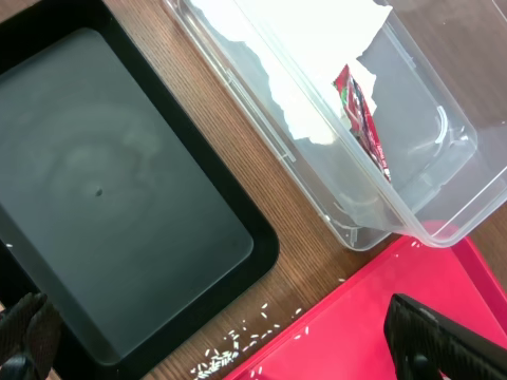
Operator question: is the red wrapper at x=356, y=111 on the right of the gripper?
Yes.
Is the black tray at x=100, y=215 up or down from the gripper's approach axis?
Down.
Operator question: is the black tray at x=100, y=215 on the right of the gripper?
No.
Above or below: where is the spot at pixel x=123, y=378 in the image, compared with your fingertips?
Below.
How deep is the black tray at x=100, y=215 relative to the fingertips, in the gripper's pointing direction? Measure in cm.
17.9cm.
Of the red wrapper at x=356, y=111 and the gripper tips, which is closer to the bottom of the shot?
The gripper tips.
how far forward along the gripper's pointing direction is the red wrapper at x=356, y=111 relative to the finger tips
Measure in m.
0.209m.
